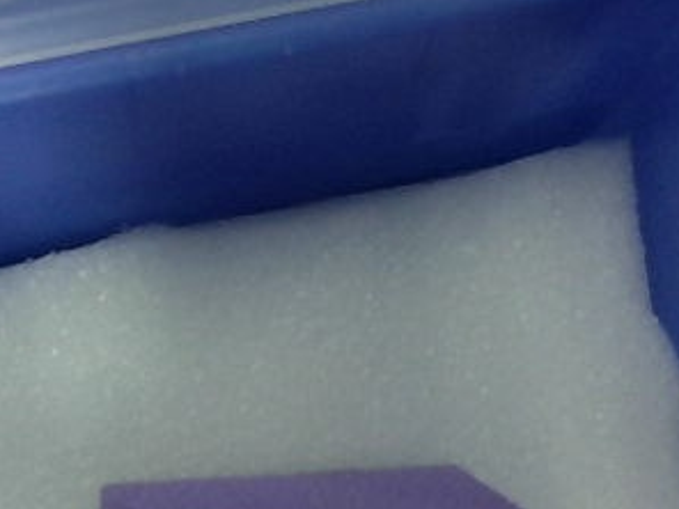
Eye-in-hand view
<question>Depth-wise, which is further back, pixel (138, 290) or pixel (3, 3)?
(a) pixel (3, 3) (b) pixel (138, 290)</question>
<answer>(b) pixel (138, 290)</answer>
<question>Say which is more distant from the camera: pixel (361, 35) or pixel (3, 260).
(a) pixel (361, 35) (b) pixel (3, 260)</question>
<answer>(b) pixel (3, 260)</answer>
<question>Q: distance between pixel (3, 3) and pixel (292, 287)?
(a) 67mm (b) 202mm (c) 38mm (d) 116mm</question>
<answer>(a) 67mm</answer>
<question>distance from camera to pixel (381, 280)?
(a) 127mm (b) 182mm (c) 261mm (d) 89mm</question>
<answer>(b) 182mm</answer>
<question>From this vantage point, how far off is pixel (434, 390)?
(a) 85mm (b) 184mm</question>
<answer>(b) 184mm</answer>
